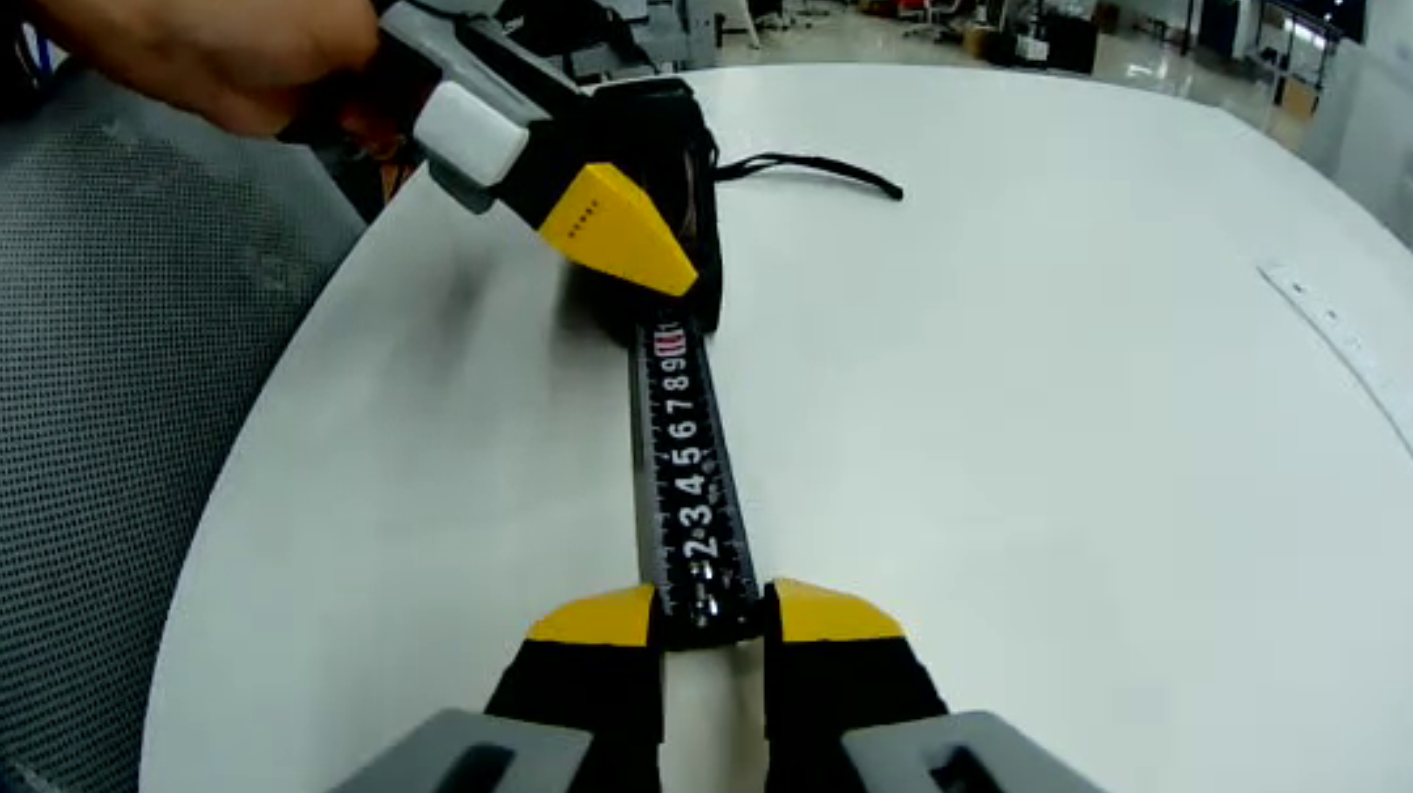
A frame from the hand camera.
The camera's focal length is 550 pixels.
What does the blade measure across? 2.6 cm
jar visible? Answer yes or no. No
